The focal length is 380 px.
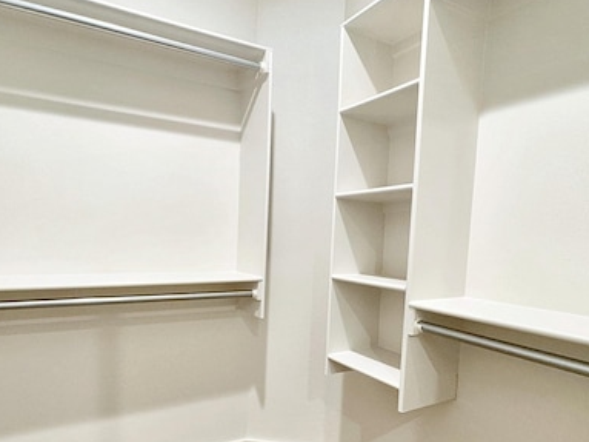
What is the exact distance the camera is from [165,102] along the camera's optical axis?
1.84 meters

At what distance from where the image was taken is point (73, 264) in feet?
5.16

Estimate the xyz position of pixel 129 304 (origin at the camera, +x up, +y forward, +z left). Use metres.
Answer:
(-0.40, 1.69, 0.79)

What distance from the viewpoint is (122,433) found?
164 cm

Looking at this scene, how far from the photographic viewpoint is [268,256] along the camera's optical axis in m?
2.05

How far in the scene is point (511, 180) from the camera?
4.49 feet

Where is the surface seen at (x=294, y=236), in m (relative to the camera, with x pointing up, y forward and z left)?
(-0.10, 2.05, 0.02)

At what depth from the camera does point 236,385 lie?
1979 mm

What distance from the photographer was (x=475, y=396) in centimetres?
136

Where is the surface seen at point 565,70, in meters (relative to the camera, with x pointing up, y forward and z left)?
(0.42, 1.29, -0.77)

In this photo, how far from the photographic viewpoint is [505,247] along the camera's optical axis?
1.36m

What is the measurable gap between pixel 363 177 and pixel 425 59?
0.53 meters

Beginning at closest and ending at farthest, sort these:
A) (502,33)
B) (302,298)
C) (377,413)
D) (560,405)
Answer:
(560,405), (502,33), (377,413), (302,298)

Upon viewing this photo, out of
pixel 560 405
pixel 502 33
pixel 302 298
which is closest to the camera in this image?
pixel 560 405

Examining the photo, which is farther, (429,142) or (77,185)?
(77,185)

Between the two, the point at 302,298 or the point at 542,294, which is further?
the point at 302,298

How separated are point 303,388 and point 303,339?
0.27m

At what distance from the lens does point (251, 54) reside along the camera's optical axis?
1875mm

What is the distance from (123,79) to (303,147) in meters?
0.91

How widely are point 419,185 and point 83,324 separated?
1.48 m

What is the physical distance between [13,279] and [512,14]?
200 centimetres

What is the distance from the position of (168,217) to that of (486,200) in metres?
1.33

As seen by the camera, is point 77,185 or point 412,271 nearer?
point 412,271
